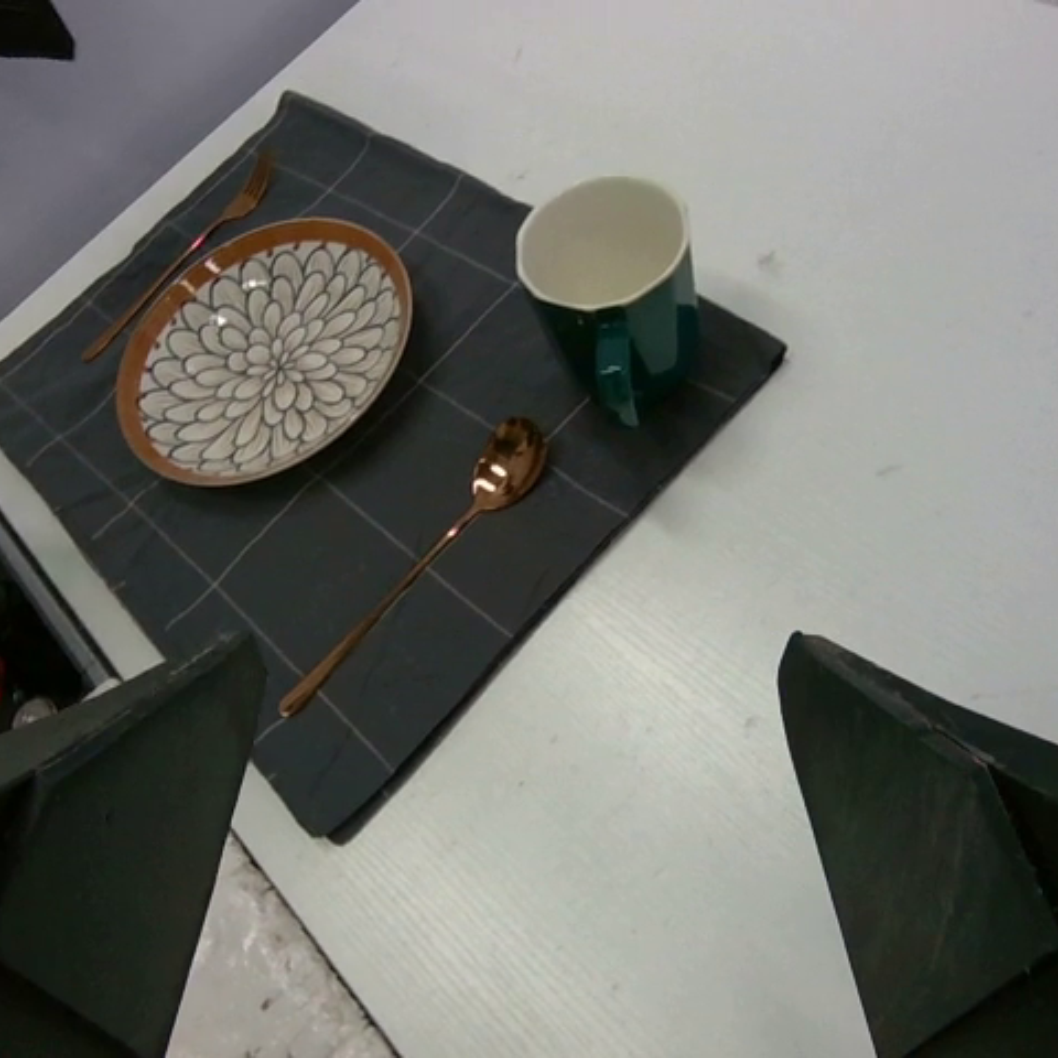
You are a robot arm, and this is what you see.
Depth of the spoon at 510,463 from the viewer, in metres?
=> About 0.473 metres
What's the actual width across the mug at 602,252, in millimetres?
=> About 74 millimetres
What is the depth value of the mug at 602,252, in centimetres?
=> About 42.8 centimetres
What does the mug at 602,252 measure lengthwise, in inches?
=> About 4.4 inches
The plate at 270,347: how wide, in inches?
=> About 8.0 inches
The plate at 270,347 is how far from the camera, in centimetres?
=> About 58.0 centimetres
